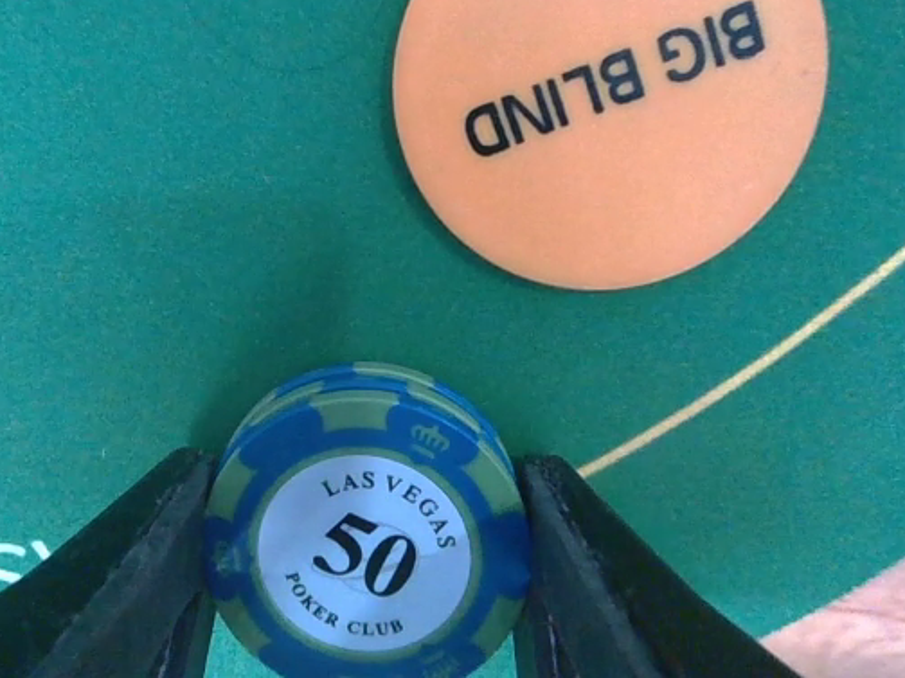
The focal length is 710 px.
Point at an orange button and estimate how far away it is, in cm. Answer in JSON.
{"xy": [609, 89], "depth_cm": 8.0}
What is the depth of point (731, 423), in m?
0.093
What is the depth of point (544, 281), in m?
0.086
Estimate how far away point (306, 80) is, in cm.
8.4
